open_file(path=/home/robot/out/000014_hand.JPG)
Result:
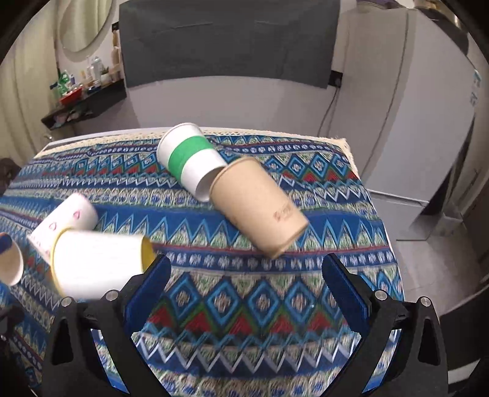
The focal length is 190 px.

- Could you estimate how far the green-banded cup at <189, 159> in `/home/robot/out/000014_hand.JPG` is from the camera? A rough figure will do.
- 8 in.
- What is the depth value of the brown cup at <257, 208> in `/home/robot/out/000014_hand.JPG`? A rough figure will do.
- 6 in.
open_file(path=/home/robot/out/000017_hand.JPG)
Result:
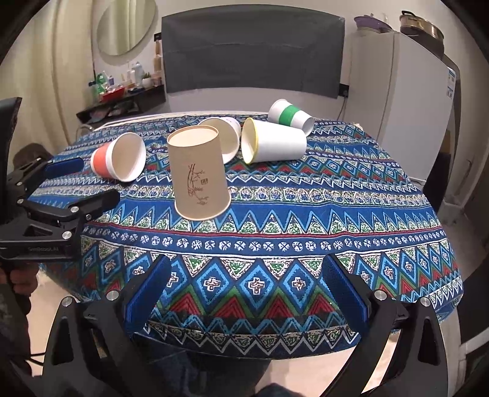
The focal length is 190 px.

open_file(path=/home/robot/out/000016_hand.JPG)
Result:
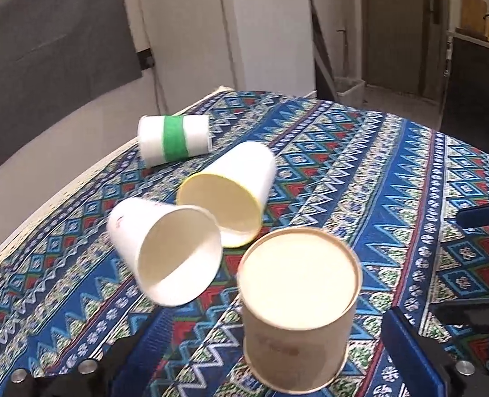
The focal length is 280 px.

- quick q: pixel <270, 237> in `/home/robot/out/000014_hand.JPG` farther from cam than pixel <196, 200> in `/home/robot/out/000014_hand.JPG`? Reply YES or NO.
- NO.
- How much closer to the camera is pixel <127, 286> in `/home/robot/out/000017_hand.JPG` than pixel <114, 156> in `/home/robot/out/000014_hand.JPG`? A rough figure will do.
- 9 in.
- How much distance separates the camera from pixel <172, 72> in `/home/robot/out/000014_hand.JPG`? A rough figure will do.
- 31 in.
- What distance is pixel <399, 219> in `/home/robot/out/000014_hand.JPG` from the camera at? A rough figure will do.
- 27 in.
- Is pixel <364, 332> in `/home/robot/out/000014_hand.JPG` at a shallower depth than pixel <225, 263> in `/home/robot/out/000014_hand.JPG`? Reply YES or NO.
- YES.
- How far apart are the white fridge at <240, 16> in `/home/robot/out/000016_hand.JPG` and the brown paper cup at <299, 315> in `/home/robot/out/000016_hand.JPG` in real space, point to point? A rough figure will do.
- 35 in.
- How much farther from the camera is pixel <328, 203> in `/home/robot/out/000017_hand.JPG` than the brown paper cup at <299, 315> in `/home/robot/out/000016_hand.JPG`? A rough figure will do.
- 5 in.
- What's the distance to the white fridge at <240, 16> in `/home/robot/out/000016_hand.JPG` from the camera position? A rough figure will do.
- 29 in.
